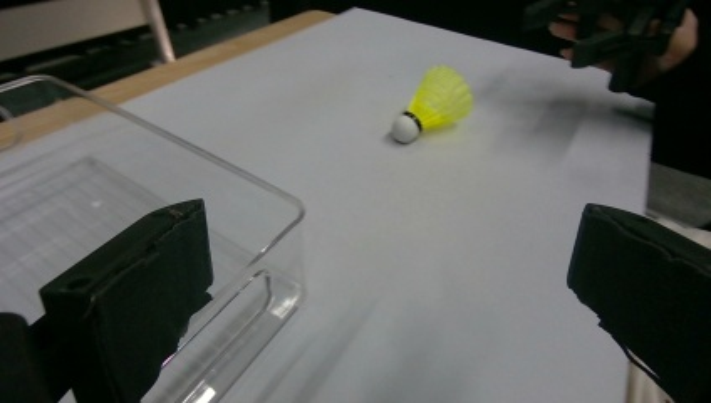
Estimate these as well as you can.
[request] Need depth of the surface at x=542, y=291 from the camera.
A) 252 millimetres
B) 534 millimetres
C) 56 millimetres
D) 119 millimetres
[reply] A
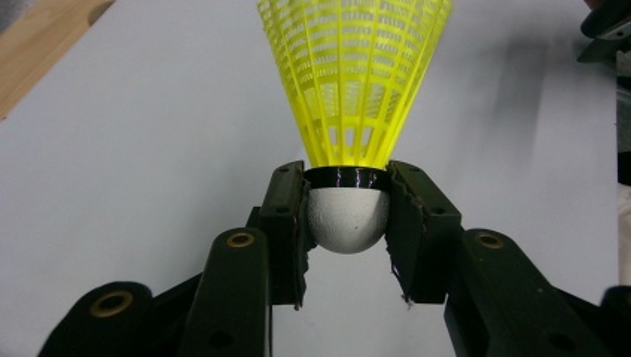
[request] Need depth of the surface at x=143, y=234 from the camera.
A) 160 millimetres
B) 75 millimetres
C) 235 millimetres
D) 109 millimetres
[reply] C
